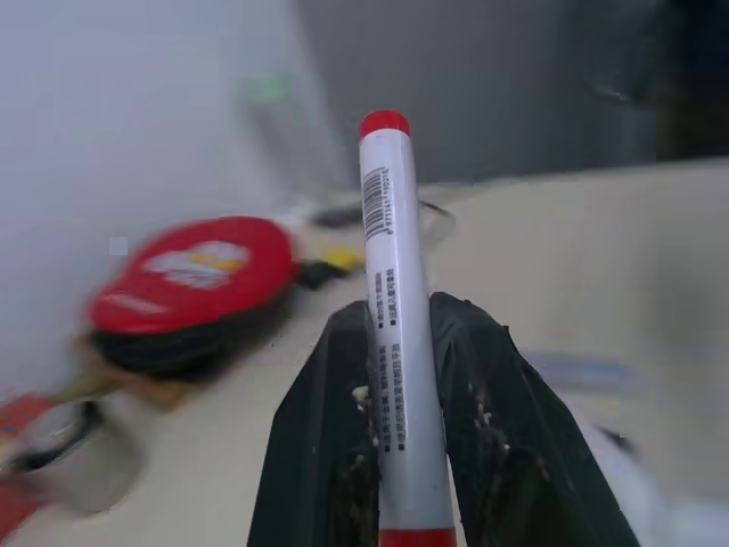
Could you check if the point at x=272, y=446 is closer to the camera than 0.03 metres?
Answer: No
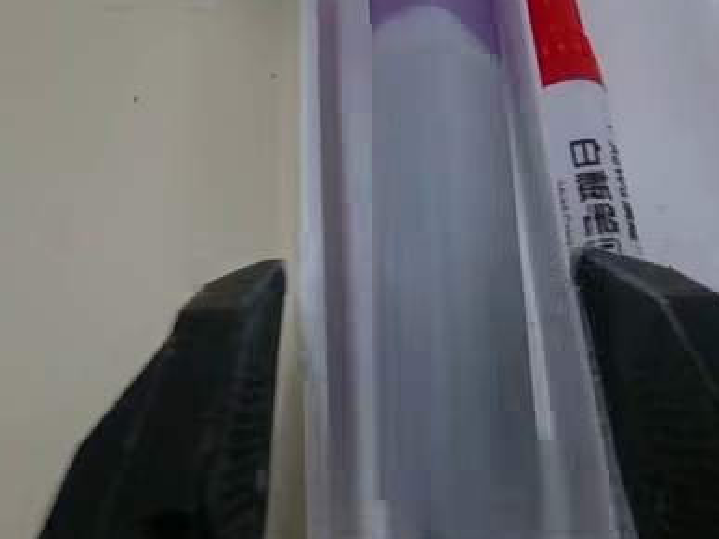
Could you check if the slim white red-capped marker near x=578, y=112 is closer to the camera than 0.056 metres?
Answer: No
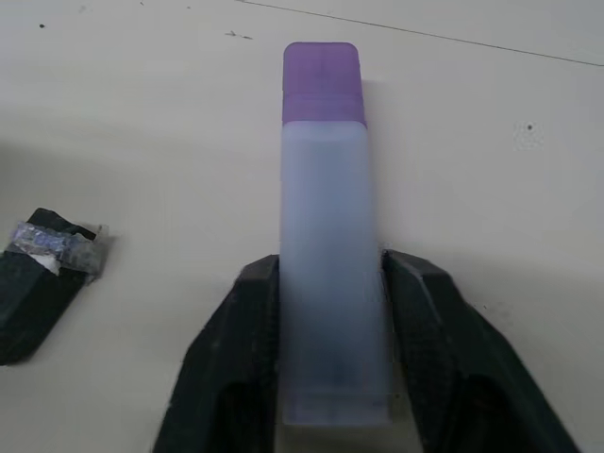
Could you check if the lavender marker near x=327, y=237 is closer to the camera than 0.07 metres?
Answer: No
